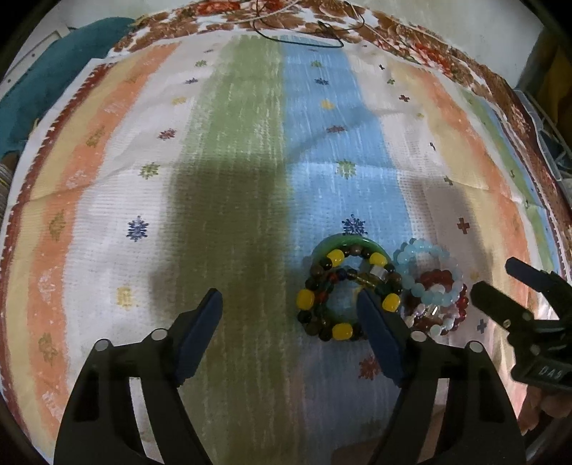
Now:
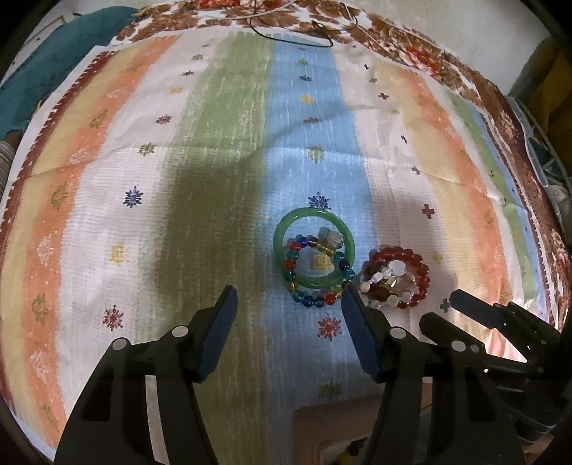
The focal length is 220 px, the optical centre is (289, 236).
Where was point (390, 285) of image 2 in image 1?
[432, 313]
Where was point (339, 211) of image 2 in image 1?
[377, 234]
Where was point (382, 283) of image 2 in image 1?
[424, 313]
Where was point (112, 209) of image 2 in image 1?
[115, 244]
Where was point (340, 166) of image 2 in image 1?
[373, 181]
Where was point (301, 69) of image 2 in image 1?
[315, 72]
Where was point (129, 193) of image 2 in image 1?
[132, 224]
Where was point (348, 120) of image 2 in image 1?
[375, 127]
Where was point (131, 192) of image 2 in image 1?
[134, 223]
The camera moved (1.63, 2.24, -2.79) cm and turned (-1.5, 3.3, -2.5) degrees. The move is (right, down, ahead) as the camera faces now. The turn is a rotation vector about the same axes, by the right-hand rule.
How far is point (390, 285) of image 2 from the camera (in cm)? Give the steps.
In image 1: (432, 313)
Lens distortion: too large to triangulate
Estimated depth ≈ 19.3 cm
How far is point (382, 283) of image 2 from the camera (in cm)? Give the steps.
In image 1: (424, 313)
Lens distortion: too large to triangulate
Estimated depth ≈ 19.1 cm
